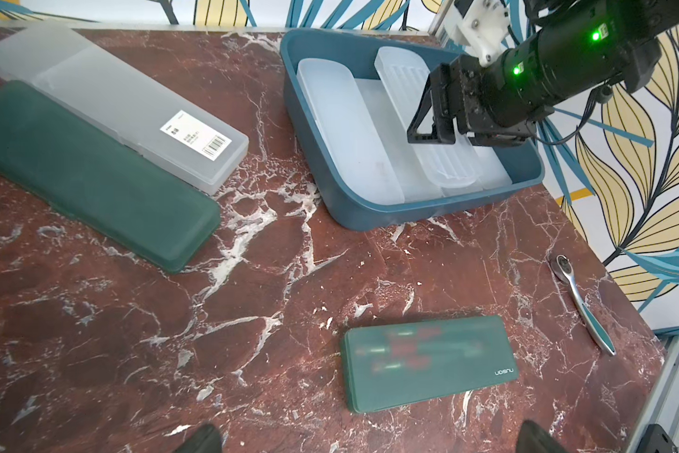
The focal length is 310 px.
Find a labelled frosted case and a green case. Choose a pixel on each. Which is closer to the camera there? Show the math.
Labelled frosted case: at (46, 55), depth ≈ 28.9 cm
Green case: at (11, 127), depth ≈ 25.1 cm
Comparison: 25.1 < 28.9
Closer: green case
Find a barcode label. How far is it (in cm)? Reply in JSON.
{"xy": [183, 127], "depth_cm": 30.9}
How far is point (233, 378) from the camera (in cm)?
26.4
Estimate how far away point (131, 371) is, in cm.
24.0
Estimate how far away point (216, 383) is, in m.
0.258
